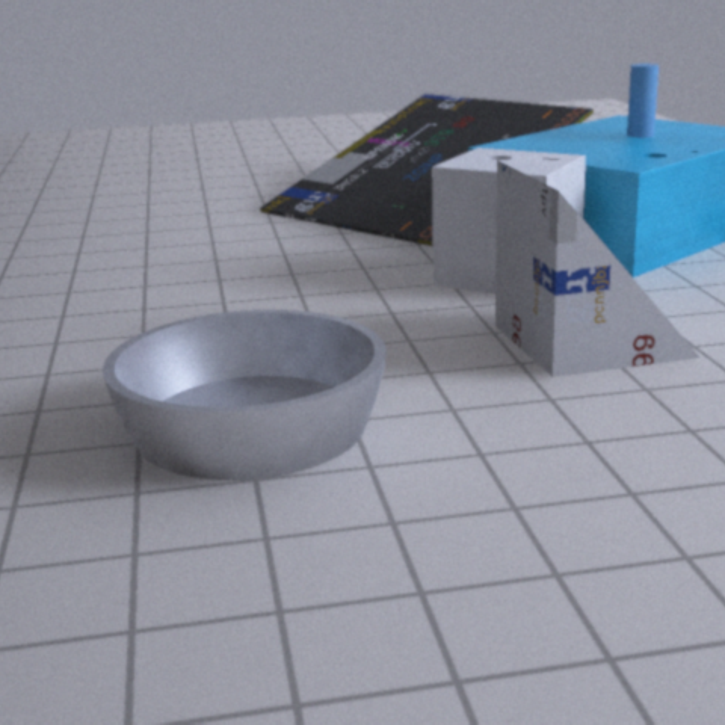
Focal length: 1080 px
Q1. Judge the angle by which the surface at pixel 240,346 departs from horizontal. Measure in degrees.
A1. 74°

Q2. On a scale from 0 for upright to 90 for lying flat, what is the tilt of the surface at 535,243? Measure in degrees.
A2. 0°

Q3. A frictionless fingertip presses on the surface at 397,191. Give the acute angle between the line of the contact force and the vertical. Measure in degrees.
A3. 17°

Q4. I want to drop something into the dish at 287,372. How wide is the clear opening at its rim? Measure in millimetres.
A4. 111mm

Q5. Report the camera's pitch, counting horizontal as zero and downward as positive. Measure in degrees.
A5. 21°

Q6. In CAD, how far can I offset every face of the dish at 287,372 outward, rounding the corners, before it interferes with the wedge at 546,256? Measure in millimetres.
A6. 88mm

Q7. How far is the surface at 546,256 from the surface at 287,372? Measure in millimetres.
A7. 134mm

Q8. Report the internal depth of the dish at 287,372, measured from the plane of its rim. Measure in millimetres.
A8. 29mm

